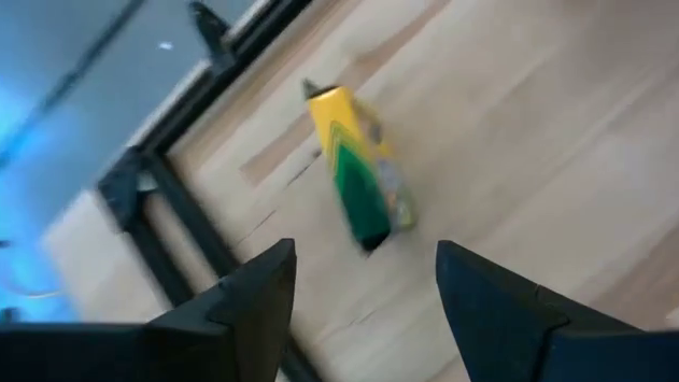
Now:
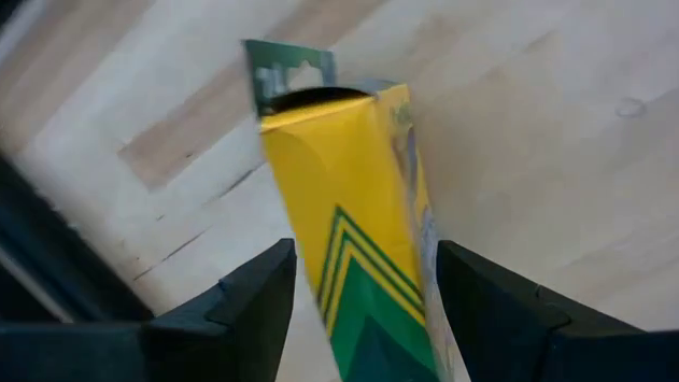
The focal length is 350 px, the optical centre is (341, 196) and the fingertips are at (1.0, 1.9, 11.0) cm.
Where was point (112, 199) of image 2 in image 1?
[232, 195]
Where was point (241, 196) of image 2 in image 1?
[304, 179]
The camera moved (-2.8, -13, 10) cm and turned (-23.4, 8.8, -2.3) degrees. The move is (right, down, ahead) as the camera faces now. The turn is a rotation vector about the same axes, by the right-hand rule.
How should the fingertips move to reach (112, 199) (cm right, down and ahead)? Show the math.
Match in image 1: (232, 195)
Lens distortion: small
With the camera's turn undone = (232, 195) rotated by (23.4, -8.8, 2.3) degrees = (158, 31)
Parallax in y = 31 − 199 = -168 px
Pixels from centre = 31 − 196 = -165 px
Depth = (focal length × move down − pixels from centre × move ahead) ÷ parallax = (350 × (-13) − (-165) × 10) ÷ (-168) = (-4550 − (-1650)) ÷ (-168) = -2900 ÷ (-168) = 17.3 cm
Right of the camera ≈ -11.5 cm
Down from the camera ≈ 0.1 cm
Offset = (right, down, depth) − fingertips = (-11.5, 0.1, 17.3) − (1.0, 1.9, 11.0) = (-12.5, -1.8, 6.3) cm
Is that point where the fingertips would close? no
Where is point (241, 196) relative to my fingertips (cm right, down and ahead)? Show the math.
Match in image 1: (304, 179)
Lens distortion: small
With the camera's turn undone = (304, 179) rotated by (23.4, -8.8, 2.3) degrees = (244, 18)
Parallax in y = 18 − 196 = -178 px
Pixels from centre = 18 − 196 = -178 px
Depth = (focal length × move down − pixels from centre × move ahead) ÷ parallax = (350 × (-13) − (-178) × 10) ÷ (-178) = (-4550 − (-1780)) ÷ (-178) = -2770 ÷ (-178) = 15.6 cm
Right of the camera = (x − centre x) × depth ÷ focal length = (241 − 341) × 15.6 ÷ 350 = -4.5 cm
Down from the camera = (y − centre y) × depth ÷ focal length = (196 − 196) × 15.6 ÷ 350 = 0.0 cm
Offset = (right, down, depth) − fingertips = (-4.5, 0.0, 15.6) − (1.0, 1.9, 11.0) = (-5.5, -1.9, 4.6) cm
Is that point where the fingertips would close? no
